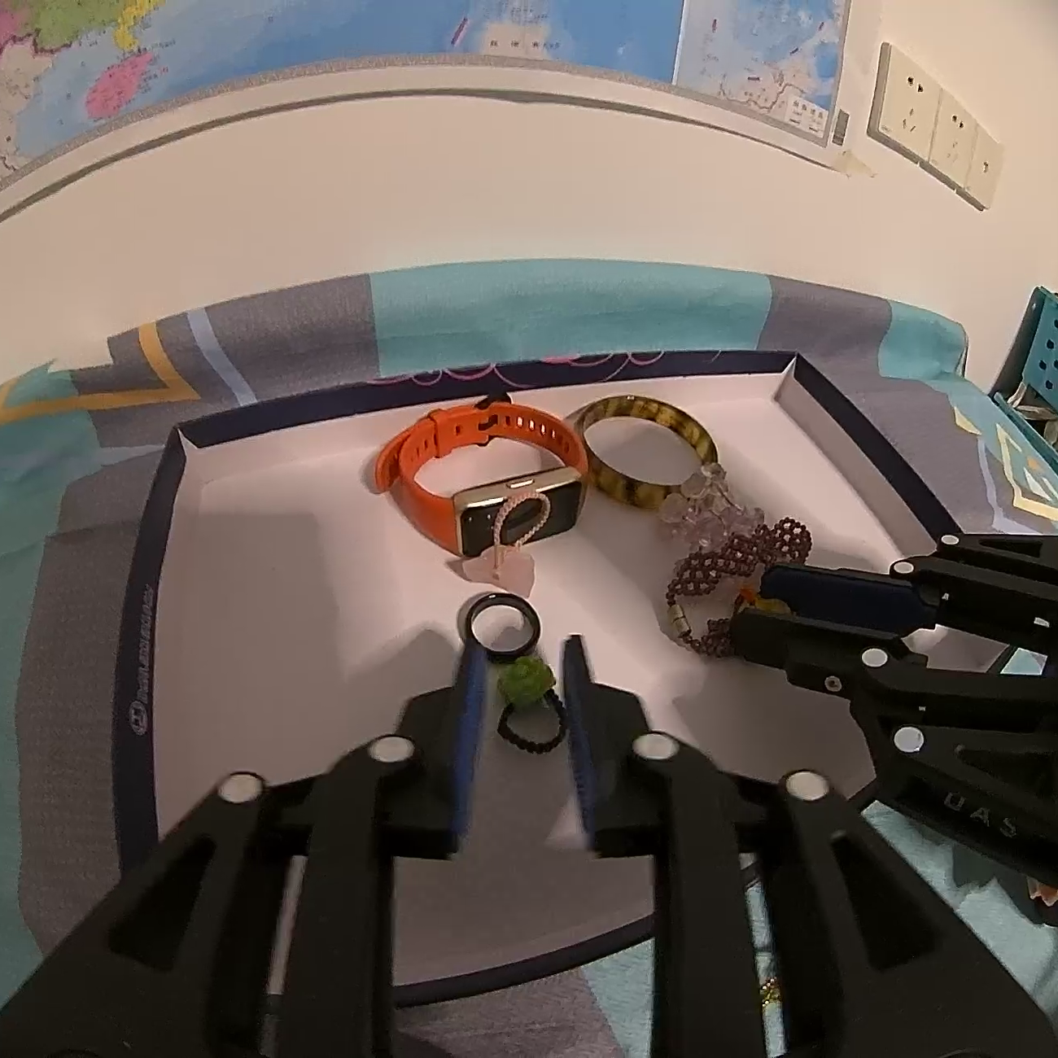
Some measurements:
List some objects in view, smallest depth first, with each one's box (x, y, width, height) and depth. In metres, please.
1. green beaded ring: [498, 655, 68, 99], 0.129 m
2. orange smartwatch: [374, 396, 214, 161], 0.151 m
3. pink heart pendant: [461, 544, 74, 53], 0.154 m
4. yellow tortoiseshell bangle: [573, 395, 146, 115], 0.180 m

